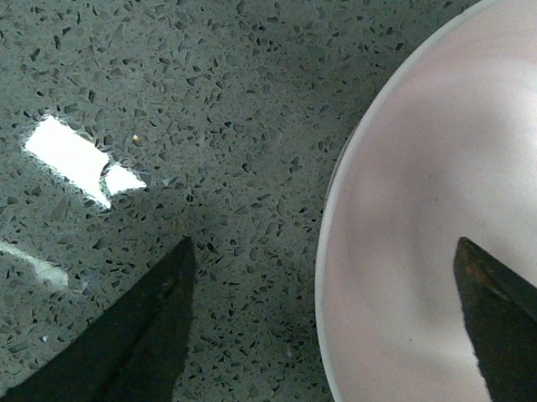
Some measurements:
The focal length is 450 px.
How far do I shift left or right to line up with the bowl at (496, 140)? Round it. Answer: right: 5 centimetres
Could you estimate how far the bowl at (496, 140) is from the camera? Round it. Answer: around 13 centimetres
